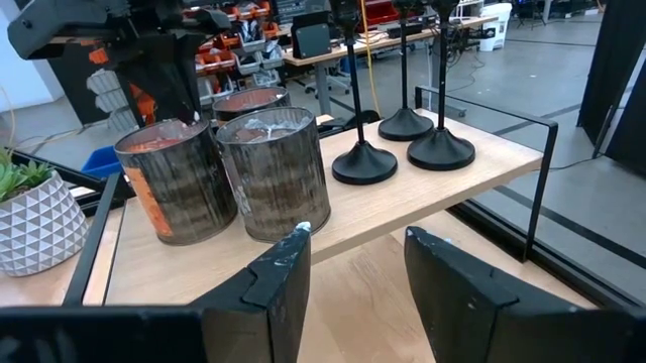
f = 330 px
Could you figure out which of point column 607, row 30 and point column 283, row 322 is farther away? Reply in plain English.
Ranking point column 607, row 30 and point column 283, row 322 by depth, the farther comes out as point column 607, row 30.
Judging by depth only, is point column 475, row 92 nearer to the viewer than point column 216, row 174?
no
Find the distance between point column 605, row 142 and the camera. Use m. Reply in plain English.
The camera sees point column 605, row 142 at a depth of 2.09 meters.
